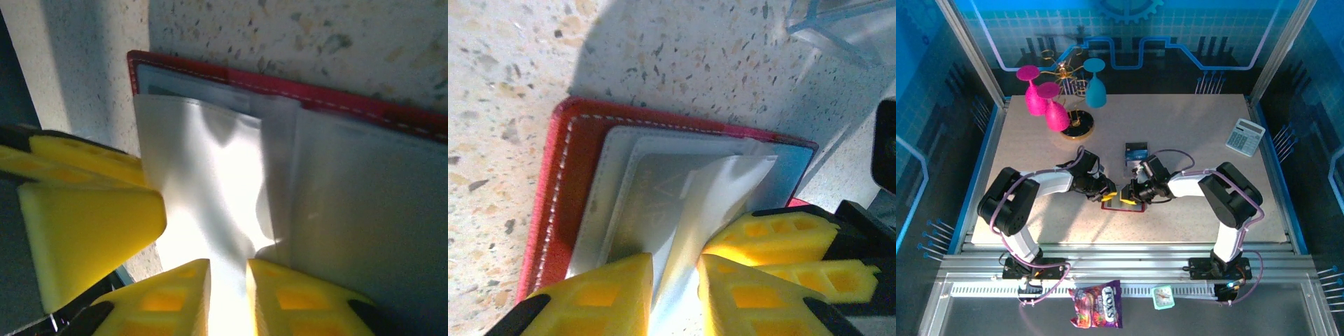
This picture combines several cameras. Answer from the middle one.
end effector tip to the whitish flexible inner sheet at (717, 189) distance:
34 millimetres
